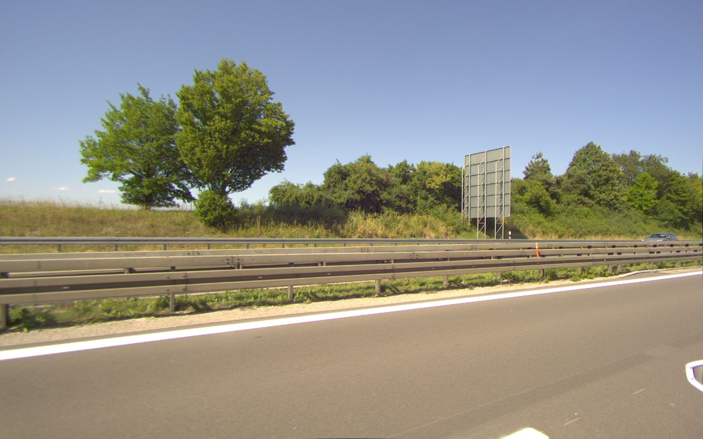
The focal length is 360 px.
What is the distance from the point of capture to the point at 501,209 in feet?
105

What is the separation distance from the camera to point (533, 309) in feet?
21.1

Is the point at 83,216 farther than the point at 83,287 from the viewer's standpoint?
Yes

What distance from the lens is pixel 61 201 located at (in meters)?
20.1

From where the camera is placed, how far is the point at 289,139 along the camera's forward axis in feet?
79.8

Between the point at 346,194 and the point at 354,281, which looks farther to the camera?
the point at 346,194

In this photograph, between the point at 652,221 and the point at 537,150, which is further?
the point at 652,221

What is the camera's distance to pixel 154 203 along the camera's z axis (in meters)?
27.2

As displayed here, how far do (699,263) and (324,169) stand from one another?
2406 centimetres

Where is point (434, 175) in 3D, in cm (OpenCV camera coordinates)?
(780, -441, 3512)

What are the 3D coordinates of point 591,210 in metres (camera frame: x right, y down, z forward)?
(33.18, -1.62, 50.37)

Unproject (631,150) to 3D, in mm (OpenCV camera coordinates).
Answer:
(49171, -12158, 63974)

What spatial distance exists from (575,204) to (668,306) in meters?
48.8

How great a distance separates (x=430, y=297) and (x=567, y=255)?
6.30m

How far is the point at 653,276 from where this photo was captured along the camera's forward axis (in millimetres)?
11241

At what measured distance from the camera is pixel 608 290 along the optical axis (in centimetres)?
858

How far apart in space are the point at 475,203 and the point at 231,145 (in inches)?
866

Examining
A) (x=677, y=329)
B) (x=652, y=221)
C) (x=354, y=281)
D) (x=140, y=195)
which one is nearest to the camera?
(x=677, y=329)

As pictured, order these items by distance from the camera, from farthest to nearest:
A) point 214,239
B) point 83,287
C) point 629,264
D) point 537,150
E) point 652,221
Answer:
point 652,221
point 537,150
point 214,239
point 629,264
point 83,287

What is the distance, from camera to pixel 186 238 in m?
18.1

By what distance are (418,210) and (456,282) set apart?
25.7 m

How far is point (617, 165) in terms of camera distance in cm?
6227

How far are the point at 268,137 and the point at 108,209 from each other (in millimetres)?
9957
